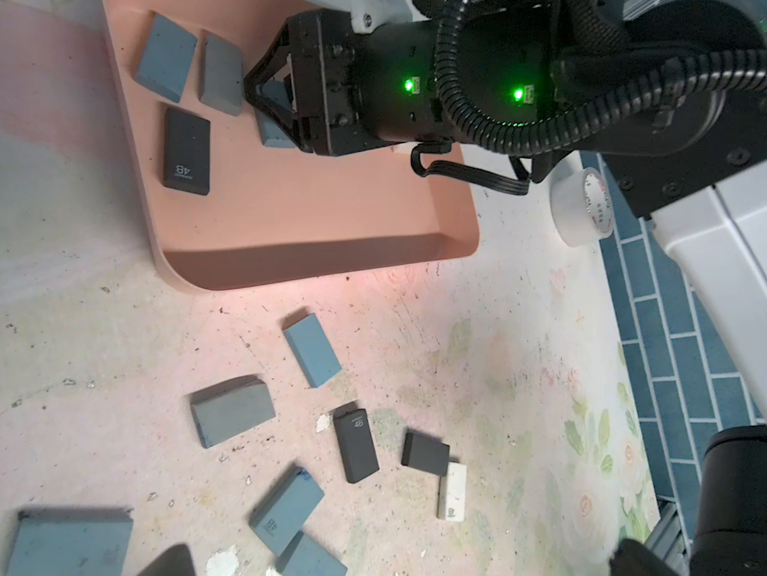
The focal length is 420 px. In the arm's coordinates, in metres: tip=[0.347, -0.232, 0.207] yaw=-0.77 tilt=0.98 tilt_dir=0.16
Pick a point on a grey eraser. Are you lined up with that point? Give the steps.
Grey eraser: at (229, 412)
Going straight down, the gripper lands at: (170, 477)
Error right in the picture ≈ 0.027 m
Error up in the picture ≈ 0.033 m
Picture right, in the arm's axes = (cos(yaw), sin(yaw)) = (cos(-0.77), sin(-0.77)) = (0.718, -0.696)
Picture up, in the arm's axes = (-sin(yaw), cos(yaw)) = (0.696, 0.718)
Move = error right · picture right + error up · picture up = 0.027 · (0.718, -0.696) + 0.033 · (0.696, 0.718) = (0.042, 0.005) m
Target = tip + move = (0.347, -0.232) + (0.042, 0.005) = (0.389, -0.227) m
Distance to move = √(0.042² + 0.005²) = 0.042 m
Lined up (within 0.02 m)? 0.042 ≥ 0.02, so no
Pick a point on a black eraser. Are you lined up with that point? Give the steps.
Black eraser: at (187, 129)
Going straight down, the gripper lands at: (170, 477)
Error right in the picture ≈ -0.018 m, after correcting for the viewing angle (in raw pixels, the point is right of the landing spot)
Error up in the picture ≈ 0.193 m
Picture right, in the arm's axes = (cos(yaw), sin(yaw)) = (cos(-0.77), sin(-0.77)) = (0.718, -0.696)
Picture up, in the arm's axes = (-sin(yaw), cos(yaw)) = (0.696, 0.718)
Move = error right · picture right + error up · picture up = -0.018 · (0.718, -0.696) + 0.193 · (0.696, 0.718) = (0.121, 0.151) m
Target = tip + move = (0.347, -0.232) + (0.121, 0.151) = (0.468, -0.081) m
Distance to move = √(0.121² + 0.151²) = 0.193 m
Lined up (within 0.02 m)? 0.193 ≥ 0.02, so no
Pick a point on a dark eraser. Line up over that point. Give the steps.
Dark eraser: at (426, 455)
Going straight down, the gripper lands at: (170, 477)
Error right in the picture ≈ 0.192 m
Error up in the picture ≈ 0.003 m
Picture right, in the arm's axes = (cos(yaw), sin(yaw)) = (cos(-0.77), sin(-0.77)) = (0.718, -0.696)
Picture up, in the arm's axes = (-sin(yaw), cos(yaw)) = (0.696, 0.718)
Move = error right · picture right + error up · picture up = 0.192 · (0.718, -0.696) + 0.003 · (0.696, 0.718) = (0.140, -0.131) m
Target = tip + move = (0.347, -0.232) + (0.140, -0.131) = (0.487, -0.363) m
Distance to move = √(0.140² + (-0.131)²) = 0.192 m
Lined up already (within 0.02 m)? 0.192 ≥ 0.02, so no
